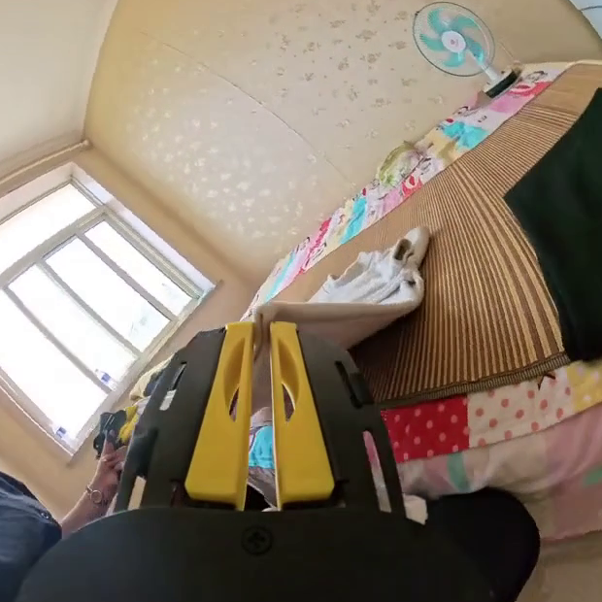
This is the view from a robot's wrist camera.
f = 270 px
The point at (475, 402) further away than the point at (57, 200)? True or false? Answer: false
Identify whichever of the point at (479, 335) and the point at (50, 220) lies farther from the camera. Reply in plain English. Answer: Of the point at (479, 335) and the point at (50, 220), the more remote from the camera is the point at (50, 220).
For this image, determine the depth of the point at (338, 92). Measure in cm. Reply in plain English. Answer: The z-distance from the camera to the point at (338, 92) is 177cm.
What's the spatial distance between the point at (479, 335) and the point at (43, 176)? Measure in cm. Reply in plain English. Answer: The point at (479, 335) and the point at (43, 176) sit about 395cm from each other.
